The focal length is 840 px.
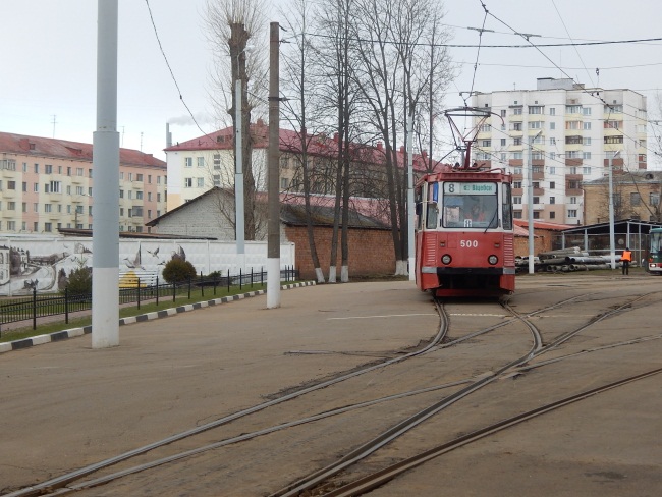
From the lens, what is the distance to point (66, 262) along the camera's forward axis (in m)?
31.9

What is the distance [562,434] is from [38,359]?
8.69 meters

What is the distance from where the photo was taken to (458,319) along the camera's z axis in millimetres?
16359

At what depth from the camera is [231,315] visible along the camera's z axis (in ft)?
65.4

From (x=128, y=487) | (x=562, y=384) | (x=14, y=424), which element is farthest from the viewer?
(x=562, y=384)

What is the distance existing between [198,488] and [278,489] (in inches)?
20.2

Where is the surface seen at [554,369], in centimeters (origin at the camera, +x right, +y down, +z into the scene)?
(265, 143, 1000)

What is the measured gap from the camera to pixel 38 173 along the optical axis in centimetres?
7881

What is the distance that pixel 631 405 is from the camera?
7.75m

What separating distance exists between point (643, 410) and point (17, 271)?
2634cm

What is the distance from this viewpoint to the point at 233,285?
33406mm

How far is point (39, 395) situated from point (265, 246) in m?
32.4

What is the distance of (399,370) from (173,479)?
195 inches

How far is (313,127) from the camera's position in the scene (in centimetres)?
4550

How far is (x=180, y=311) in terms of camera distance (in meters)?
22.0

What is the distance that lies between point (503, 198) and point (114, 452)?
1487cm

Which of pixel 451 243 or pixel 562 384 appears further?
pixel 451 243

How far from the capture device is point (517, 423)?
7.03m

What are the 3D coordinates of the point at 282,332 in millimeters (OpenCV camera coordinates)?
(-860, 1494, 15000)

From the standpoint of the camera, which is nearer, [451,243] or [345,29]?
[451,243]

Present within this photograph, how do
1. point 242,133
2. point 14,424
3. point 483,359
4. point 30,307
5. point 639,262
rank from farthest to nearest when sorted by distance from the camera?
point 639,262, point 242,133, point 30,307, point 483,359, point 14,424

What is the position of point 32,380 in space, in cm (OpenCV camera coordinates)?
(-362, 160, 1021)

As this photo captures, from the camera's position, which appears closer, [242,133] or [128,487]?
[128,487]
